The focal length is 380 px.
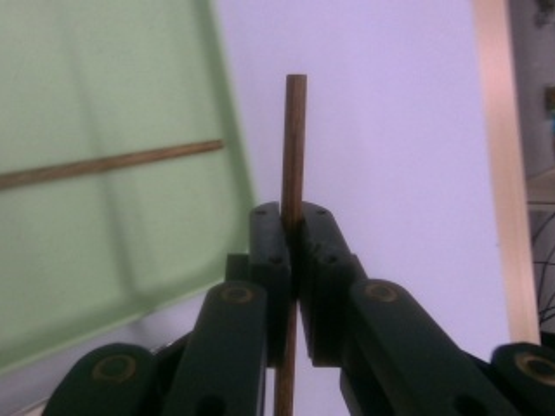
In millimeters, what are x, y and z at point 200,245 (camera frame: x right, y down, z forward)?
(-36, 17, 175)

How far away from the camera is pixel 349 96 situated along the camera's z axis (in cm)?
23.2

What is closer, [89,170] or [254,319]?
[254,319]

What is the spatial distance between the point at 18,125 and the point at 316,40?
0.16 m

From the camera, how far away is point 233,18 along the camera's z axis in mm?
187

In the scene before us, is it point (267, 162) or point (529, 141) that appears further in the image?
point (529, 141)

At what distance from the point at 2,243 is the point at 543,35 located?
7.143 ft

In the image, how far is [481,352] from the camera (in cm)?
31.7

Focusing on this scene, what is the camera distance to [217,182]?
0.18m

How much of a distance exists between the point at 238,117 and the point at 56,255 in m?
0.10

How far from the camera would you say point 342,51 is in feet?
0.75

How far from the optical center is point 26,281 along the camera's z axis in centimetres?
13.5

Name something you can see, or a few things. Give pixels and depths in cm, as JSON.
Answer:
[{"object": "thin wooden stick", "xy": [290, 148], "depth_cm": 9.8}]

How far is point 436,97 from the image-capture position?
11.02 inches

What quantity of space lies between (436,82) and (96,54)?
0.23 meters

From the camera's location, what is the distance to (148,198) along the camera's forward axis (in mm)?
162

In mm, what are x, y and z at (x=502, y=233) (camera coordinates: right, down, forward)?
(209, 23, 364)

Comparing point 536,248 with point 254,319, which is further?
point 536,248
